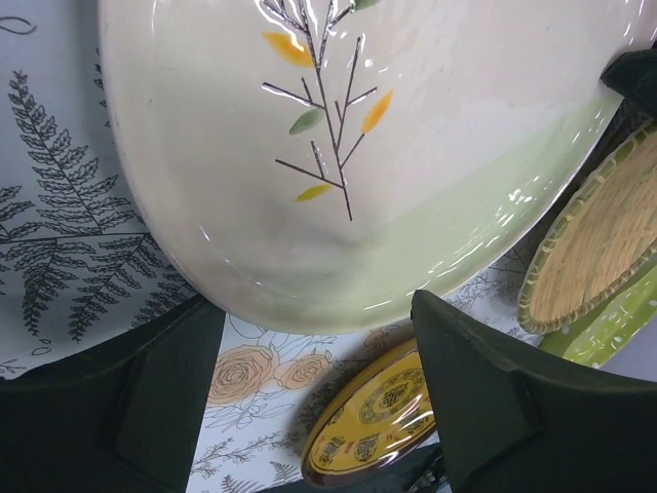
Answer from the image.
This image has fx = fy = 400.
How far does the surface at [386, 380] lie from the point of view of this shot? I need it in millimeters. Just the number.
255
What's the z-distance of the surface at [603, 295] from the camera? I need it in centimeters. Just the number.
31.8
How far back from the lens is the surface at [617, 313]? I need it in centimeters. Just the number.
43.6
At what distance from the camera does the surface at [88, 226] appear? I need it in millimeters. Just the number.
113
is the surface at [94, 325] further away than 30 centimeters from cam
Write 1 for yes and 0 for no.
0
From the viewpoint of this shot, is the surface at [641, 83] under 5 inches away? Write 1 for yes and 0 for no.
0
